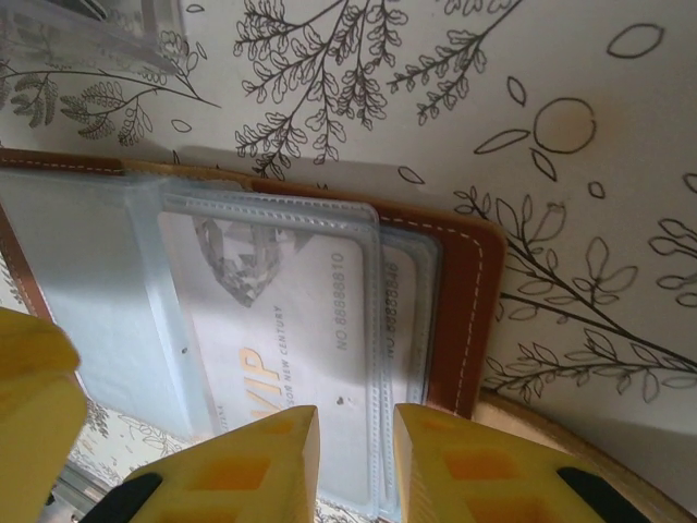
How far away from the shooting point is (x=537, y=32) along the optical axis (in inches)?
2.51

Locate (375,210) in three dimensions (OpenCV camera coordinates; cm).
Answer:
(0.5, -1.0, 8.2)

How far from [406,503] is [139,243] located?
0.089 meters

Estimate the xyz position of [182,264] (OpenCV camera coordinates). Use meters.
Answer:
(-0.044, 0.001, 0.109)

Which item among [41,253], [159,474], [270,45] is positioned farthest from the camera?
[41,253]

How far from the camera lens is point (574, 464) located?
6.3 cm

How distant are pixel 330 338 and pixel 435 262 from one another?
0.106 feet

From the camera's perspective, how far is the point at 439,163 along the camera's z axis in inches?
3.14

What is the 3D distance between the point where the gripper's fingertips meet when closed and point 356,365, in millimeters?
13

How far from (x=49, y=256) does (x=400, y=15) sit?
0.415 ft

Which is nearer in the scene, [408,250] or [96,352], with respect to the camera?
[408,250]

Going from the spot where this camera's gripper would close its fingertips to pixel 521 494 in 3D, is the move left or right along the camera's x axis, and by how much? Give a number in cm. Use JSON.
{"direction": "right", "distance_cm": 2.2}

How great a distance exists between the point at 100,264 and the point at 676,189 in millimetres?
137

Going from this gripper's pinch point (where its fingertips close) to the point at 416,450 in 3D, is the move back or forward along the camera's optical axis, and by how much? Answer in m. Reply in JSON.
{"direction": "back", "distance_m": 0.024}

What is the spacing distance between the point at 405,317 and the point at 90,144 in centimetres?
10.8

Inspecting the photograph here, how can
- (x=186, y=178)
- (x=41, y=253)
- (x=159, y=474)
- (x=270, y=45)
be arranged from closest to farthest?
(x=159, y=474) → (x=270, y=45) → (x=186, y=178) → (x=41, y=253)

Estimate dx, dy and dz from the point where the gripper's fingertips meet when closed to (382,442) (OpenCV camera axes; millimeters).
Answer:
(7, 11, 15)

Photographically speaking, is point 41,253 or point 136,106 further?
point 41,253

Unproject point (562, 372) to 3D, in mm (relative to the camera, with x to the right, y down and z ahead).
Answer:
(43, 23, 86)

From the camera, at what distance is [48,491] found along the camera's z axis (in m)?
0.091

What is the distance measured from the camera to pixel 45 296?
14.6 cm

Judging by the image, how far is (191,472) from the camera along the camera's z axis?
2.53 inches

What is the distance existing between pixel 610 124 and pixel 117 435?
0.257 meters

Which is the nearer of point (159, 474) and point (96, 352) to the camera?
point (159, 474)

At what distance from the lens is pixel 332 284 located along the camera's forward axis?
0.300ft

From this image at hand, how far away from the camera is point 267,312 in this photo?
4.07 inches

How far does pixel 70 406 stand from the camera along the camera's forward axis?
0.095 m
